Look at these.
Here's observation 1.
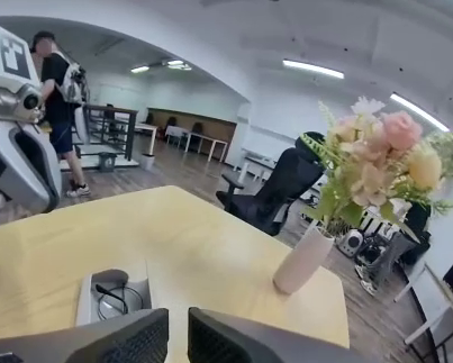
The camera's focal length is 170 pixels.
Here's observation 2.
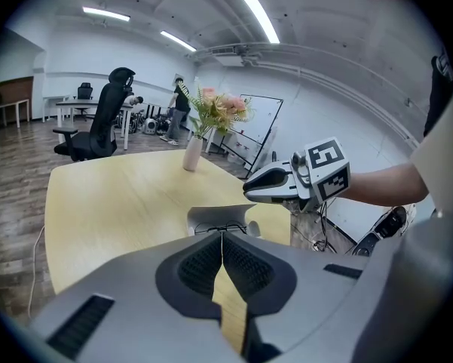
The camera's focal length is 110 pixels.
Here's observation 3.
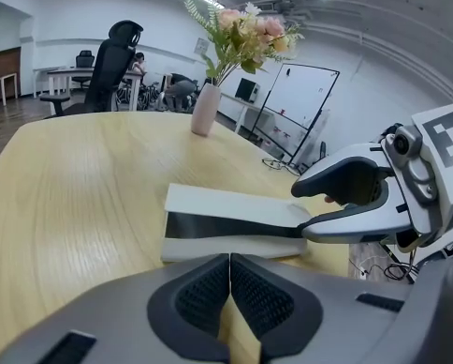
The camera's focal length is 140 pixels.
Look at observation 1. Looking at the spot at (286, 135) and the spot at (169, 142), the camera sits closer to the spot at (286, 135).
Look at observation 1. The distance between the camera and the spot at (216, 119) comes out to 5.8 m.
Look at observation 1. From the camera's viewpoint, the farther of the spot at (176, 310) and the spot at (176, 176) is the spot at (176, 176).
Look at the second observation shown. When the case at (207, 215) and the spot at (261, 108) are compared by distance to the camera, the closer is the case at (207, 215).
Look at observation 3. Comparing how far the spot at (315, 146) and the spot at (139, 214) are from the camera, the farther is the spot at (315, 146).
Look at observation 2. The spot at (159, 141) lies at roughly 2.6 m from the camera.
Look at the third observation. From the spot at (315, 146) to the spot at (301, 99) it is 1.2 m.
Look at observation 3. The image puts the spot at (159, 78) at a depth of 3.6 m.
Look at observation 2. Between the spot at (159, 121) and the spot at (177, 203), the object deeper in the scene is the spot at (159, 121).
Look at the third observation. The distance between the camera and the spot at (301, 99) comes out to 1.9 m.
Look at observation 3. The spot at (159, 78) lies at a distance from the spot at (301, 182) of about 5.1 m.
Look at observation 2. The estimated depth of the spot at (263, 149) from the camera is 3.1 m.
